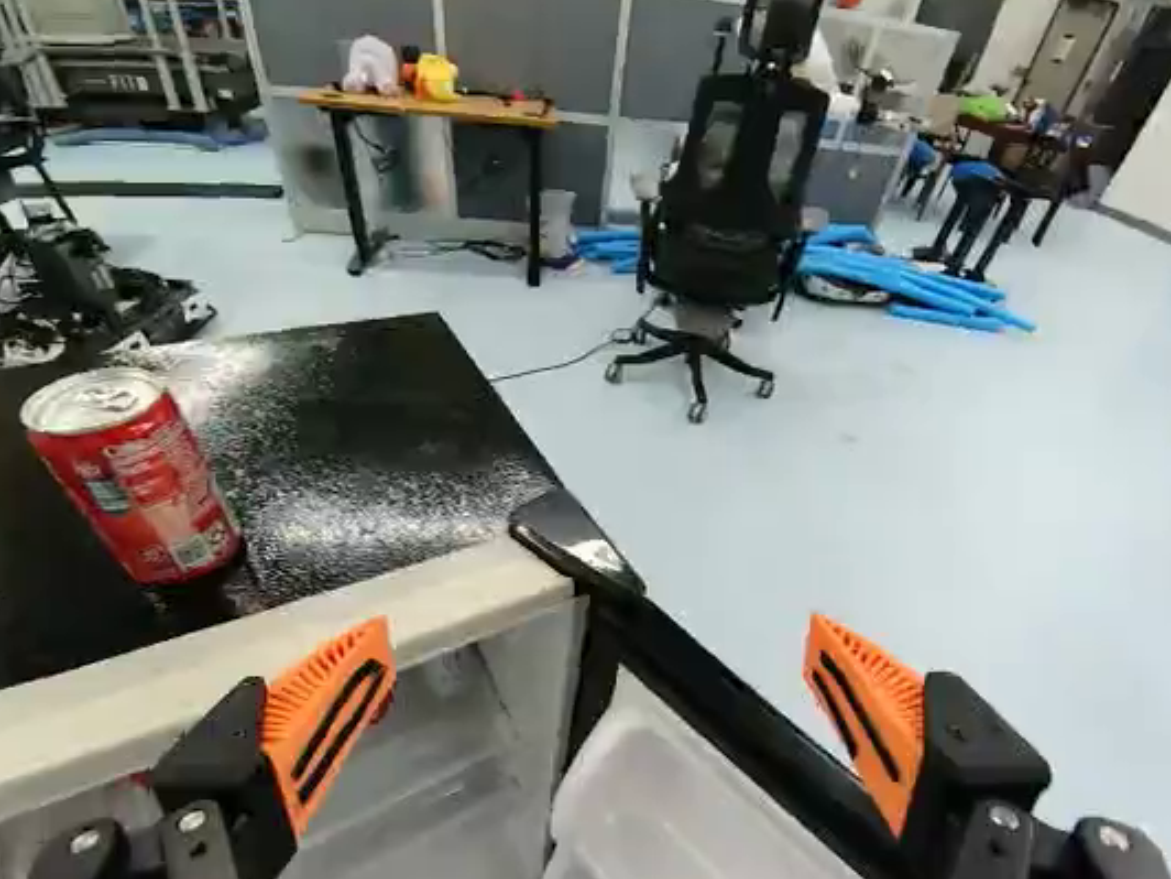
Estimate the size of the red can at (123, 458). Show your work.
Real span ≈ 11.1 cm
Edge pixels: (76, 374), (189, 576)
Apparent span = √((189 − 76)² + (576 − 374)²) = 231 px
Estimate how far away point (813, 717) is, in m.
1.113
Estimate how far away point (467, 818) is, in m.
0.756
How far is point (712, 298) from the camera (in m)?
1.816
